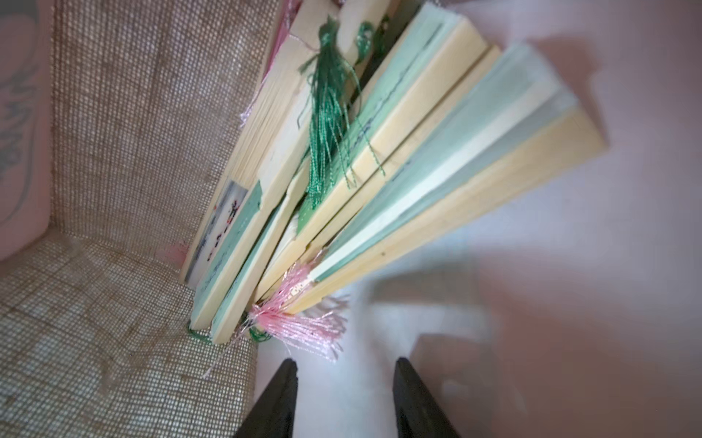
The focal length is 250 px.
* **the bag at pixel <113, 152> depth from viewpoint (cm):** 16.6
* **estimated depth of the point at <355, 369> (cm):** 13.2
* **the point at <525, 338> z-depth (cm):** 8.7
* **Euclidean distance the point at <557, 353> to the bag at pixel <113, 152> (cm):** 25.7
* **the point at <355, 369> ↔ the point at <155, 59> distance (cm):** 19.9
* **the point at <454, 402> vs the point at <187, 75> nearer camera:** point at <454, 402>
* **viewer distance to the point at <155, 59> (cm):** 14.2
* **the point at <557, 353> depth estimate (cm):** 8.0
